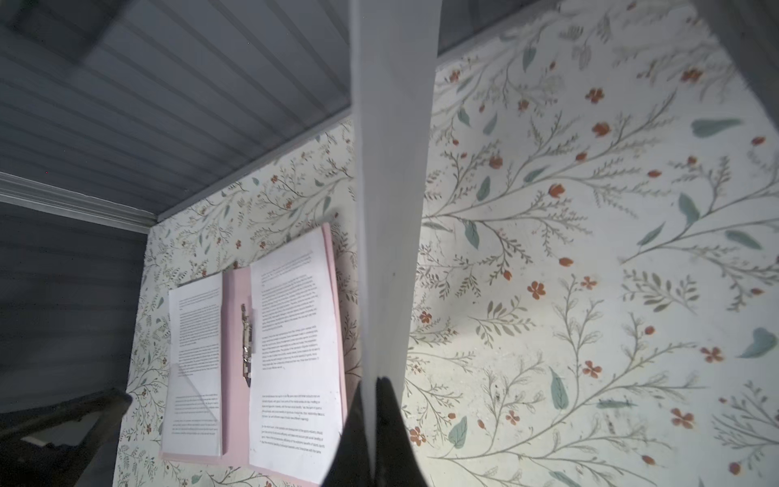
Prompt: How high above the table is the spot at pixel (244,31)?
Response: 170 millimetres

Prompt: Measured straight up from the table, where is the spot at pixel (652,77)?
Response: 0 millimetres

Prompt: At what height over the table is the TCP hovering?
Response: 251 millimetres

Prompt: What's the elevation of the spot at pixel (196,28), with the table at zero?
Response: 207 millimetres

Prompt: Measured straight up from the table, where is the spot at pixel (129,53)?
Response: 239 millimetres

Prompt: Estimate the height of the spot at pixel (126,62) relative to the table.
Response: 236 millimetres

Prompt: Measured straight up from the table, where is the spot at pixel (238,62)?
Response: 147 millimetres

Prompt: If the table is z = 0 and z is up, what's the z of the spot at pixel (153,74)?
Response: 205 millimetres

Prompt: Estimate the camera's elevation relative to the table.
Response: 342 millimetres

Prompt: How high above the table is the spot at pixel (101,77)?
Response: 244 millimetres

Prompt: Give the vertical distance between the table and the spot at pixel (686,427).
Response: 0 millimetres

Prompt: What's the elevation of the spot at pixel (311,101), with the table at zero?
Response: 27 millimetres

